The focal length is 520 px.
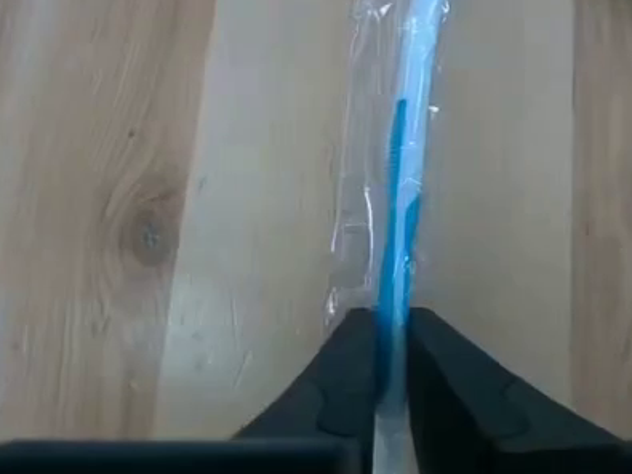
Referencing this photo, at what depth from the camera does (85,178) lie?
109 millimetres

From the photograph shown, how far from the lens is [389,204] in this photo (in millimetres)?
104

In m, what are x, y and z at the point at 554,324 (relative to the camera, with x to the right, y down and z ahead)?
(0.047, 0.017, 0.100)

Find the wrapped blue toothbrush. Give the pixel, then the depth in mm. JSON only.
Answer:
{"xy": [397, 180], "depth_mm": 105}

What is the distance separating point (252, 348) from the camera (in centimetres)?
10.2

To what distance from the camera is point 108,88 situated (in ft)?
0.366

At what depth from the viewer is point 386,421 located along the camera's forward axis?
0.097 metres

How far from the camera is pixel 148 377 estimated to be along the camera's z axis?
103mm

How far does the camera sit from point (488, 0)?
0.361 feet

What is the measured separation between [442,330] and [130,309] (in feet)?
0.199

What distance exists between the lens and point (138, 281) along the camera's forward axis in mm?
105

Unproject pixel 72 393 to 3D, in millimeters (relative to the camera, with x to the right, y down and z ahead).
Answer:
(-47, 30, 103)

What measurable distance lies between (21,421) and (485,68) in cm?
11.7

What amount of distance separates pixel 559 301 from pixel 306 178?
0.185ft

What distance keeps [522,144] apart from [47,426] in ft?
0.359
